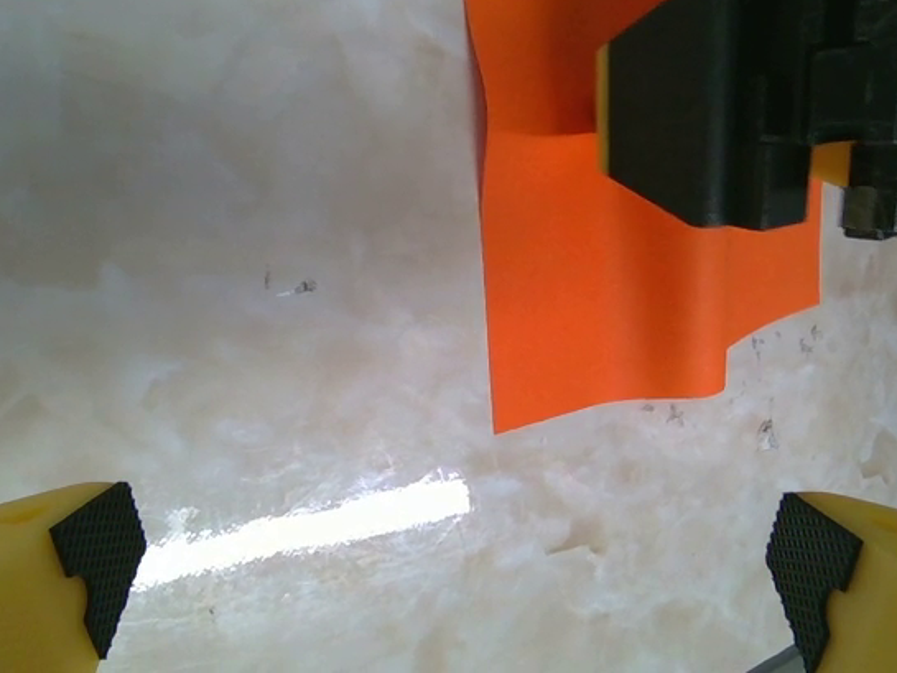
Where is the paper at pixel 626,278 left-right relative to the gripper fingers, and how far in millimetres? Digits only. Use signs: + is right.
59
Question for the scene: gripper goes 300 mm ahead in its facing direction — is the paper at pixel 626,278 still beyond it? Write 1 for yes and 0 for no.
0
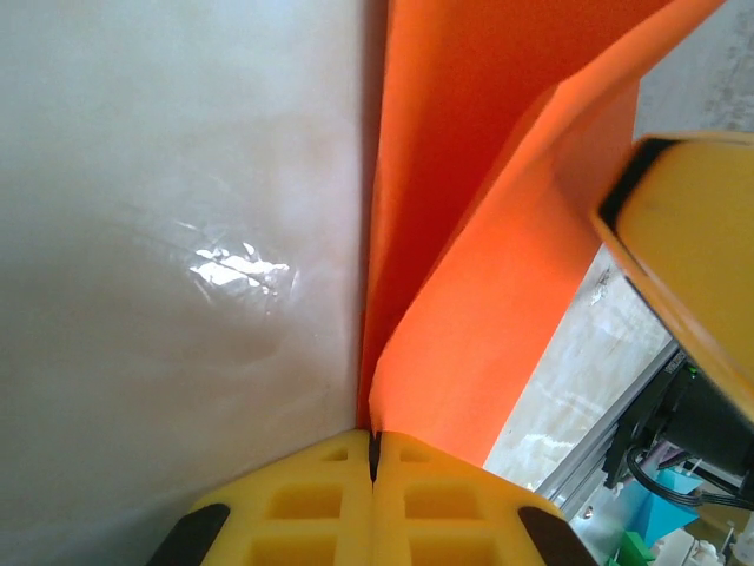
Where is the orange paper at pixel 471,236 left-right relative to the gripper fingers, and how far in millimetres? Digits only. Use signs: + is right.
19
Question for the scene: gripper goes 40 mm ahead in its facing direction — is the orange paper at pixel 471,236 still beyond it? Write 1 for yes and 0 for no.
0
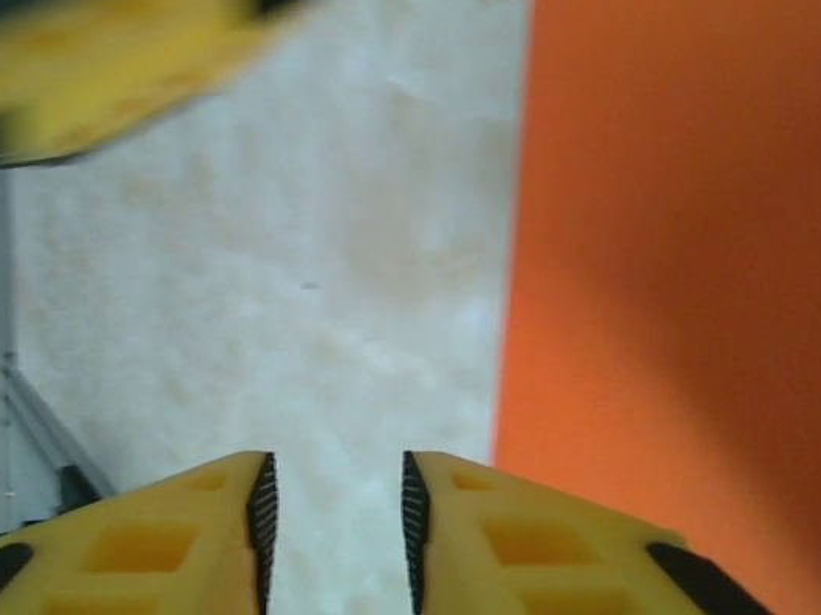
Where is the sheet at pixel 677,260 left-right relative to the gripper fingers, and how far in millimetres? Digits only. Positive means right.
69
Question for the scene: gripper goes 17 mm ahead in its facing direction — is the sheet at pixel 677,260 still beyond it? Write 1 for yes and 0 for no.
1
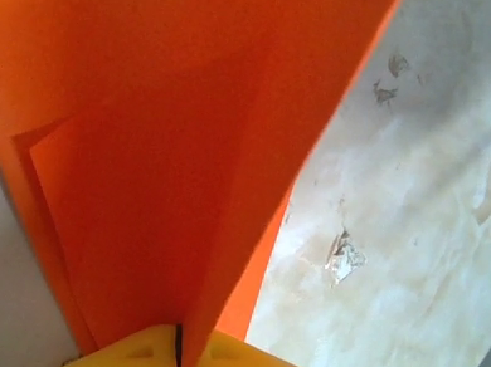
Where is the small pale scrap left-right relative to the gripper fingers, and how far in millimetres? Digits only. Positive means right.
44
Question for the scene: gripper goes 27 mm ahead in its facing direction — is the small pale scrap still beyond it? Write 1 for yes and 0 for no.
1
